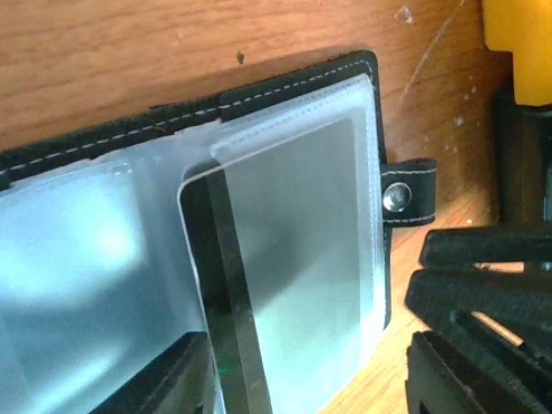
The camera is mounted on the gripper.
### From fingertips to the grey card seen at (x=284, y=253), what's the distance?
27 millimeters

